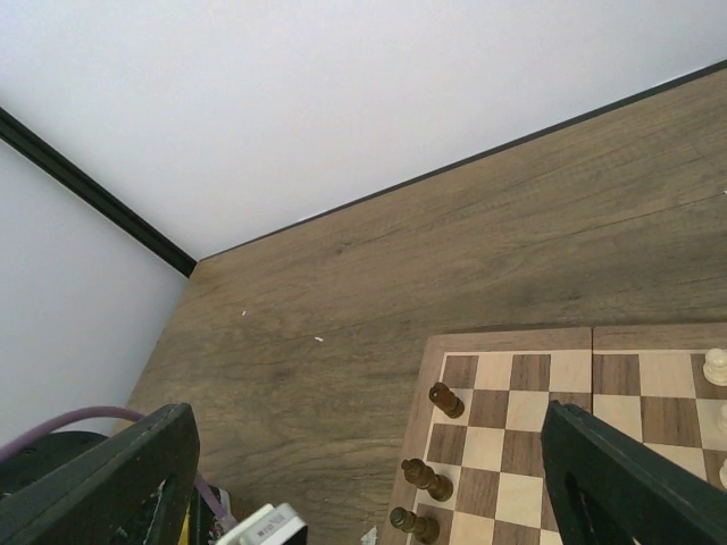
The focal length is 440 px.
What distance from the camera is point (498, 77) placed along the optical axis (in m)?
0.536

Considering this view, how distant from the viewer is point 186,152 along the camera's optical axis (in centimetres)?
70.7

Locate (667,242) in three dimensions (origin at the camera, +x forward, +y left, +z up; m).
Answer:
(0.372, -0.260, 0.025)

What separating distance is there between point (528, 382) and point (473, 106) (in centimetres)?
37.8

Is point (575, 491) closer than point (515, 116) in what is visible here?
Yes

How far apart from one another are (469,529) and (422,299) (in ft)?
0.786

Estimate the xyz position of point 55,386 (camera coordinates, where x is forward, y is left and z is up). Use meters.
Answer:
(0.691, 0.483, -0.180)

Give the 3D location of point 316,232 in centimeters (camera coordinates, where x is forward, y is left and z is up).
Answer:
(70.5, 7.1, 6.4)

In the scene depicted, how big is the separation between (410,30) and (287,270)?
0.368 meters

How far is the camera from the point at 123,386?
777 mm

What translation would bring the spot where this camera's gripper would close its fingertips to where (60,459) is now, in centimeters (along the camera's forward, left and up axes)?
(14.1, 16.4, -6.6)

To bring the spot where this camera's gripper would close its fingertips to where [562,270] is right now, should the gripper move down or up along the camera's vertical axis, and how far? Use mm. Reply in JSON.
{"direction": "up", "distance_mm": 36}

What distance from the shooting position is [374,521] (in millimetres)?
368

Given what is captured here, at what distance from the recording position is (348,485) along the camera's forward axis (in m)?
0.402

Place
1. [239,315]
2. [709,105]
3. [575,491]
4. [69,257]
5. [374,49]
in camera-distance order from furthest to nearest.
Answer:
[69,257]
[239,315]
[374,49]
[709,105]
[575,491]

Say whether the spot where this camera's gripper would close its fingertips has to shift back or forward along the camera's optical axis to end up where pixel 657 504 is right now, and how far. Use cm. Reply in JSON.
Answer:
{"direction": "back", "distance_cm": 3.6}

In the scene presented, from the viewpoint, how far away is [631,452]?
6.8cm

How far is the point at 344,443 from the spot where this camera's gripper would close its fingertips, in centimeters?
36.1

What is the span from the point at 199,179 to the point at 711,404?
2.387 ft

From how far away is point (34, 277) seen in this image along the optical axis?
2.307 ft

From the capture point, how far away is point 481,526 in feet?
0.977

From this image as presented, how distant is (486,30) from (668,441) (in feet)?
1.452

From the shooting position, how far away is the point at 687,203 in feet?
1.253

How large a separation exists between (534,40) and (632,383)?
392 millimetres

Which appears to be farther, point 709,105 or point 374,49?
point 374,49

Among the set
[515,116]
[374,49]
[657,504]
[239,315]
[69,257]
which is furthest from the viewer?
[69,257]
